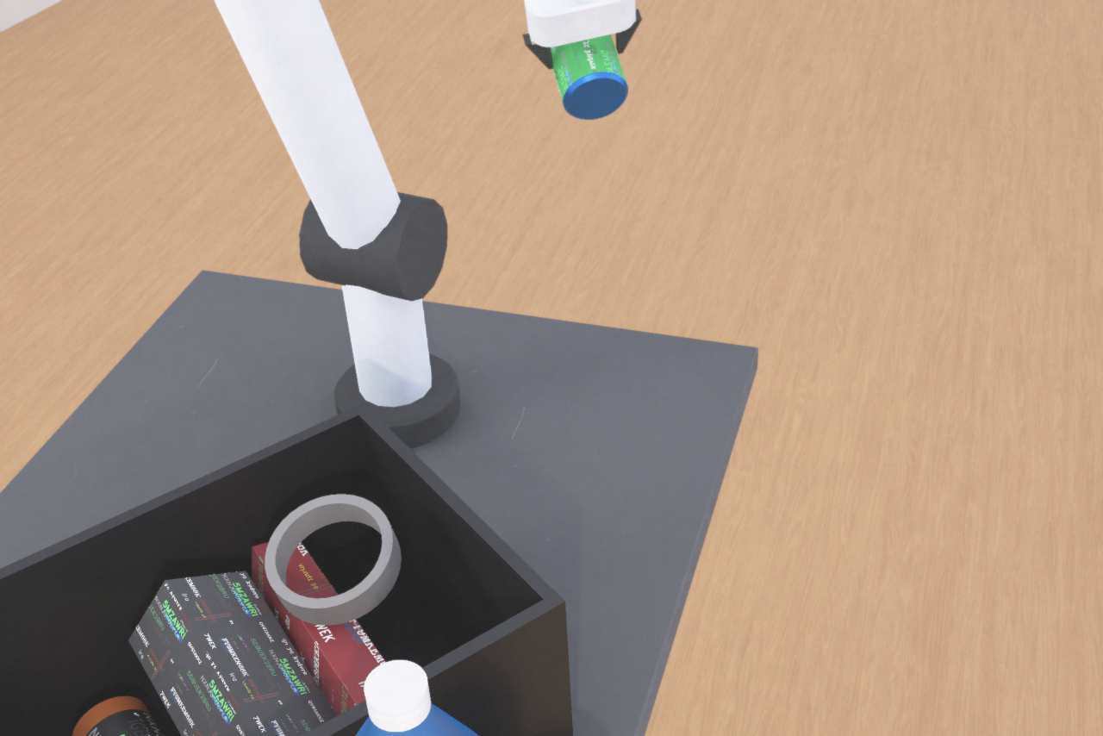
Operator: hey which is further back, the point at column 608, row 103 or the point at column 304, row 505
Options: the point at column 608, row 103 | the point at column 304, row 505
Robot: the point at column 608, row 103
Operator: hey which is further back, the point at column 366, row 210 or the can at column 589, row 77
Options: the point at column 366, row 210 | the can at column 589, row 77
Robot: the can at column 589, row 77
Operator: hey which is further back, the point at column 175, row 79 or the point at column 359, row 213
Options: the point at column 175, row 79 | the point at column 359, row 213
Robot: the point at column 175, row 79
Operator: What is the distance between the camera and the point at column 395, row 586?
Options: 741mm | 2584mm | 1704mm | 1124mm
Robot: 1124mm
